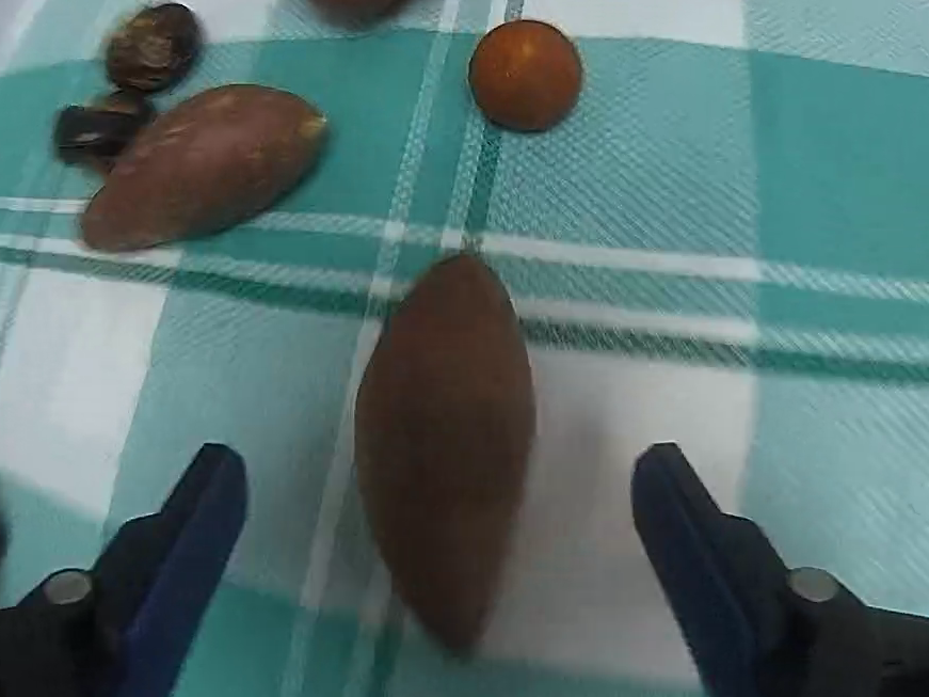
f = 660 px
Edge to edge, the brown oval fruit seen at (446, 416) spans 1.4 in.
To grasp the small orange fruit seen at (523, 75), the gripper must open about 1.2 in.
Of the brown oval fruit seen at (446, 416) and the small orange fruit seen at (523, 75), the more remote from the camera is the small orange fruit.
